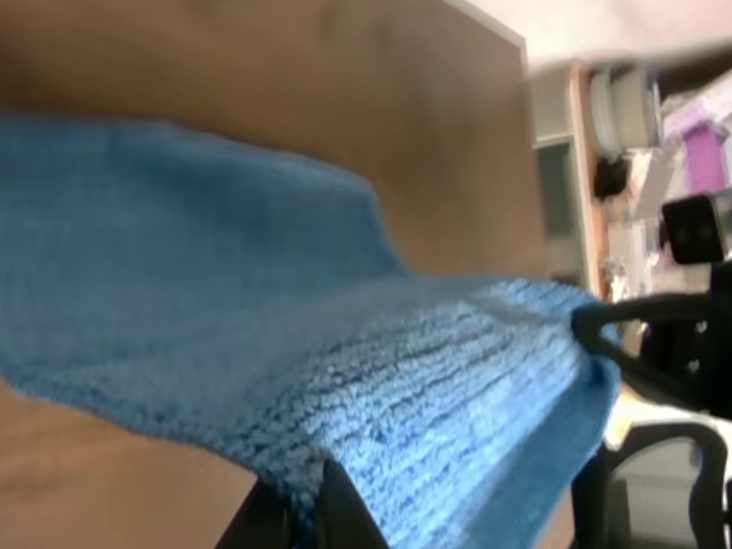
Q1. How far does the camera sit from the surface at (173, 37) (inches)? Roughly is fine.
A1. about 12in

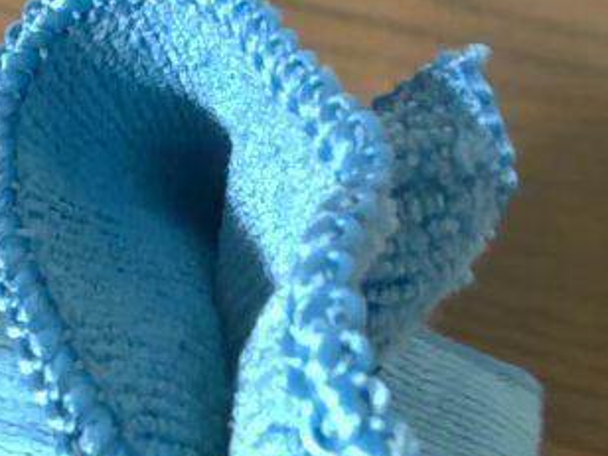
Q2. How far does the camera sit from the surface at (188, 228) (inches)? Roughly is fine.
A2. about 5in

